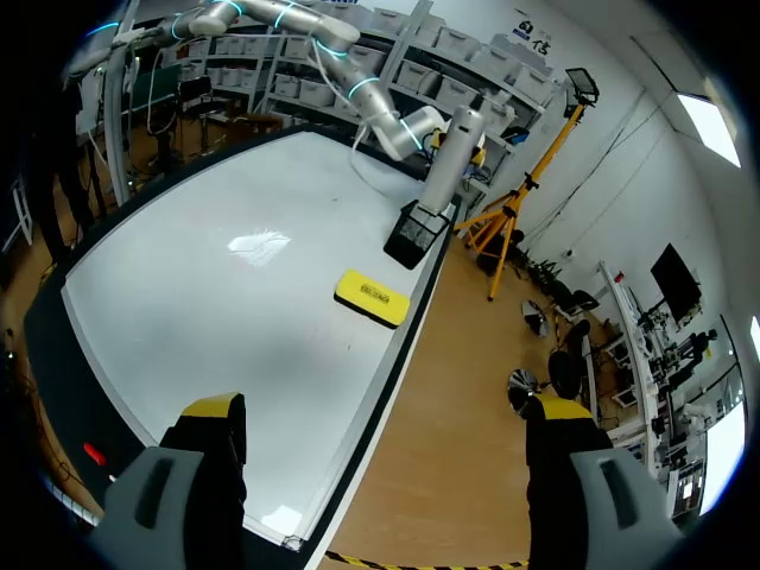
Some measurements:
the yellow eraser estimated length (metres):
0.111
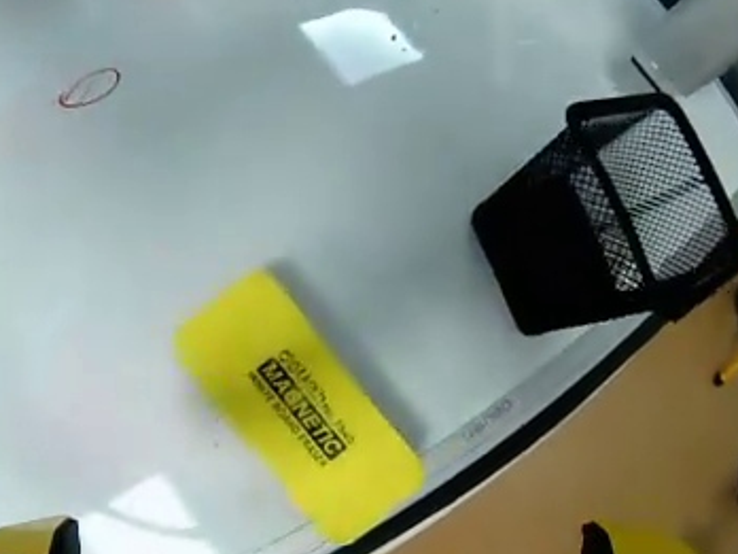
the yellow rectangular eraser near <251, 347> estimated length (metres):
0.110
